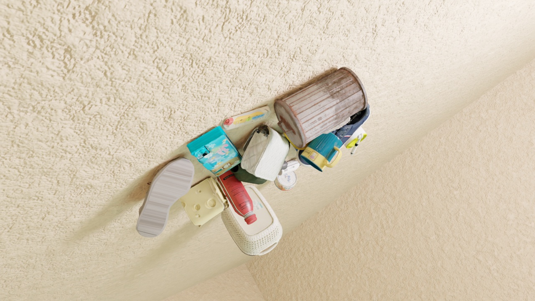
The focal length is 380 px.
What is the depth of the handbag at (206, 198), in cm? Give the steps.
Edge pixels: (186, 213), (221, 190)
Real span ≈ 12.5 cm
Span in the image = sqrt((221 - 186)^2 + (213 - 190)^2) = 42 px
Distance = focal length * real span / span in the image = 380 * 12.5 / 42 = 113.1 cm
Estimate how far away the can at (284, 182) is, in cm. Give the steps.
Edge pixels: (274, 181), (296, 181)
Real span ≈ 8.8 cm
Span in the image = 296 - 274 = 22 px
Distance = focal length * real span / span in the image = 380 * 8.8 / 22 = 152.0 cm
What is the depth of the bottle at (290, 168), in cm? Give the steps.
Edge pixels: (279, 171), (300, 165)
Real span ≈ 8.1 cm
Span in the image = sqrt((300 - 279)^2 + (171 - 165)^2) = 22 px
Distance = focal length * real span / span in the image = 380 * 8.1 / 22 = 139.9 cm
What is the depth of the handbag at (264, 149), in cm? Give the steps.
Edge pixels: (275, 130), (253, 175)
Real span ≈ 14.2 cm
Span in the image = sqrt((275 - 253)^2 + (175 - 130)^2) = 50 px
Distance = focal length * real span / span in the image = 380 * 14.2 / 50 = 107.9 cm
